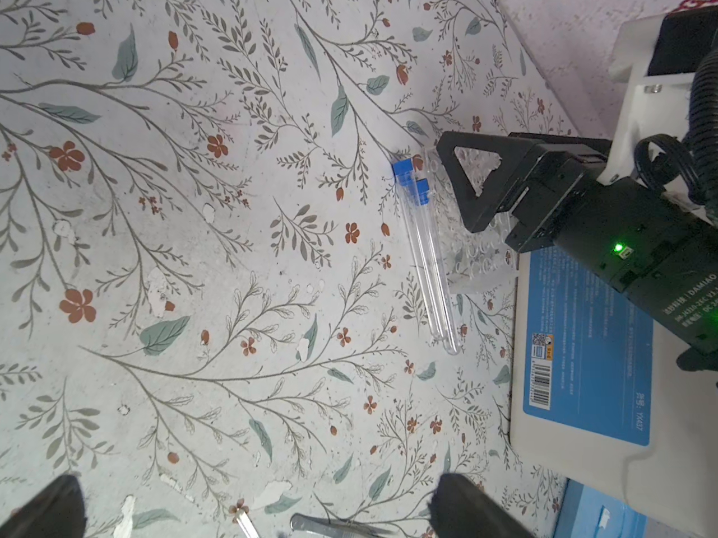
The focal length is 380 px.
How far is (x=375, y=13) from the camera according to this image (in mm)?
343

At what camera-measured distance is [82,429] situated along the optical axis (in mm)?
173

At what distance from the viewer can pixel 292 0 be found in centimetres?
28.2

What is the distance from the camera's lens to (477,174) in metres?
0.444

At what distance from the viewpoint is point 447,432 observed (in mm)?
400

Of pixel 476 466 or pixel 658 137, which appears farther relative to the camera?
pixel 476 466

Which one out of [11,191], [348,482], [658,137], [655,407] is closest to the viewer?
[11,191]

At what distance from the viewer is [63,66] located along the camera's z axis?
173 millimetres

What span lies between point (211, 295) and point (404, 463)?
23.7 centimetres

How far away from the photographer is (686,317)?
10.75 inches

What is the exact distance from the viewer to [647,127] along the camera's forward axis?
29.5cm

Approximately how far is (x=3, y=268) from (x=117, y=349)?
0.069m

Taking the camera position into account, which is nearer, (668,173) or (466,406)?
(668,173)

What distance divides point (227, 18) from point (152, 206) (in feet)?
0.437

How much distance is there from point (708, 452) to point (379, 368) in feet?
0.818

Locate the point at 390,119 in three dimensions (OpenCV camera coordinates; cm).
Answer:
(2.3, -12.3, 35.3)

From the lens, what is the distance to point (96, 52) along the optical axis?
0.605ft

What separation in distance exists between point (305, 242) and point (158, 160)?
117mm

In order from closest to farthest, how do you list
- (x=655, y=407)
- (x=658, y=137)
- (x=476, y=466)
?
(x=658, y=137) → (x=655, y=407) → (x=476, y=466)

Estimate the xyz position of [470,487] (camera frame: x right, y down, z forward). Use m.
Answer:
(0.023, 0.045, 0.091)

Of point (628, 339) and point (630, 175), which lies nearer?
point (630, 175)

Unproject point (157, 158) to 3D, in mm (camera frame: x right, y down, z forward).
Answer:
(-121, -63, 207)

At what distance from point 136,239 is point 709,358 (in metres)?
0.345
